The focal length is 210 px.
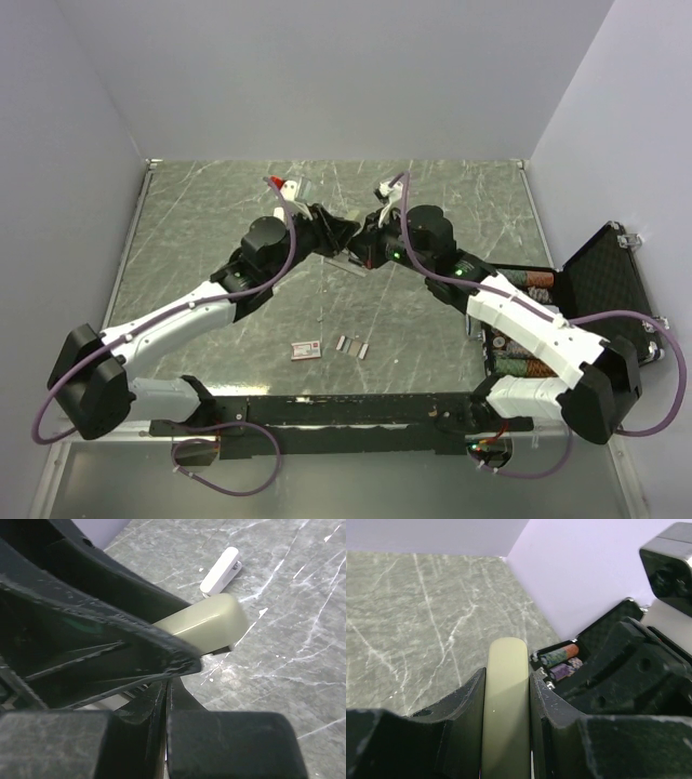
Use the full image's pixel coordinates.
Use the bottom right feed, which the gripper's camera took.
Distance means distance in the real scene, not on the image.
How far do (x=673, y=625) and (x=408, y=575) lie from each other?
0.551m

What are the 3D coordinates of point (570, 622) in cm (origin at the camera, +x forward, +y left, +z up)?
(72.8, -18.0, 9.5)

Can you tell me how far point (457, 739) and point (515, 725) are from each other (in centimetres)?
5.0

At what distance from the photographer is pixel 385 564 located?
1.602 ft

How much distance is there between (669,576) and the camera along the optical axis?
4.55 inches

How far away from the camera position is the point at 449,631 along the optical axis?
0.491m

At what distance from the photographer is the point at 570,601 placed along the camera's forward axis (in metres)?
0.707

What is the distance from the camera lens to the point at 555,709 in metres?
0.082

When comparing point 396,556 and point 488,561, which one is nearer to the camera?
point 396,556

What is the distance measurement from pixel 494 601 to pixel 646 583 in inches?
16.72

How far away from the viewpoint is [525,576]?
790 mm

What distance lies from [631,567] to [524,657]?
0.576 m

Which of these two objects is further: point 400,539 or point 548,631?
point 548,631

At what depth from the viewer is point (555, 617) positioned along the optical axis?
757 mm

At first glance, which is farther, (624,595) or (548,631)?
(548,631)

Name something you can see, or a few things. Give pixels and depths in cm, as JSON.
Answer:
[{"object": "small elongated stapler", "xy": [506, 654], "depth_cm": 13.8}]

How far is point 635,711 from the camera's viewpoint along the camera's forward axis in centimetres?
12.1

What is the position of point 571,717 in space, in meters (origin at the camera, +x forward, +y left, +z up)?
(0.072, -0.018, -0.023)
